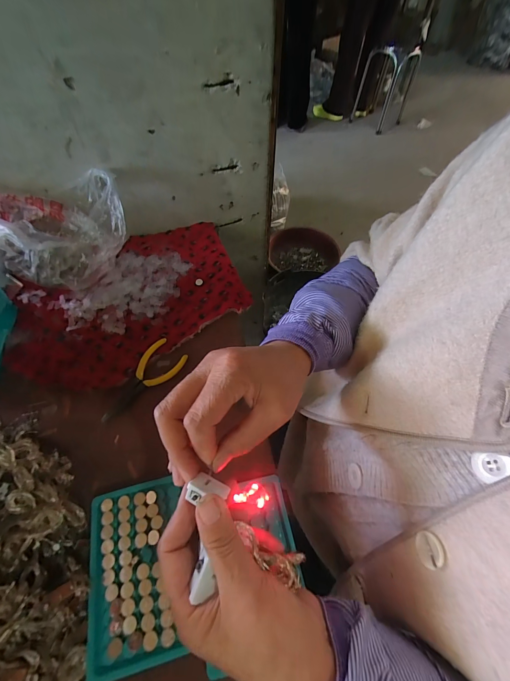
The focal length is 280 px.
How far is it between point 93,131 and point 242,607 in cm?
52.0

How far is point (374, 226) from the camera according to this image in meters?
0.364

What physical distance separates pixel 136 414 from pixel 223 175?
1.283ft

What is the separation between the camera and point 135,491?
28.4cm

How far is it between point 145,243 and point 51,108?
0.641ft

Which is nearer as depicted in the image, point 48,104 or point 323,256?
point 48,104

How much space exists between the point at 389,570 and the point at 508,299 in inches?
8.94

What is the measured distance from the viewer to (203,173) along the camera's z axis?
453 mm

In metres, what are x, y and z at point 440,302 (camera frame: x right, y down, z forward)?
(0.147, -0.030, 0.224)

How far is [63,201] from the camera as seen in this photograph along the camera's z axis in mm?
431

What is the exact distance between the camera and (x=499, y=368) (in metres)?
0.178

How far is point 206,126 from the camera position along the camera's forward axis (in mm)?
400

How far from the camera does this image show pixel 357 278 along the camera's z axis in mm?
340

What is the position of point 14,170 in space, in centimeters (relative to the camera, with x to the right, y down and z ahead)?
(-33.1, -23.4, 38.9)

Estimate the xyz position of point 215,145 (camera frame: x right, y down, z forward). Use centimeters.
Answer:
(-6.0, -29.3, 42.4)

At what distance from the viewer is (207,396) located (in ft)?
0.629

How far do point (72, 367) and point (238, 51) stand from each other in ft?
1.479

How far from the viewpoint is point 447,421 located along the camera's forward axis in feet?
0.671

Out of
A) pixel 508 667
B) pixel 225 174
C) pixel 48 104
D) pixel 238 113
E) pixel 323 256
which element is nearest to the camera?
pixel 508 667

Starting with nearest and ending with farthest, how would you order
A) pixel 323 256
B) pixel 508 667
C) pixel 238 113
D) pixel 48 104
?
pixel 508 667
pixel 48 104
pixel 238 113
pixel 323 256

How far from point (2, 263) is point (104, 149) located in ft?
0.763

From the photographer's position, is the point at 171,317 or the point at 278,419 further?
the point at 171,317

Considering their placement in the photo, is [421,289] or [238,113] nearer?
[421,289]
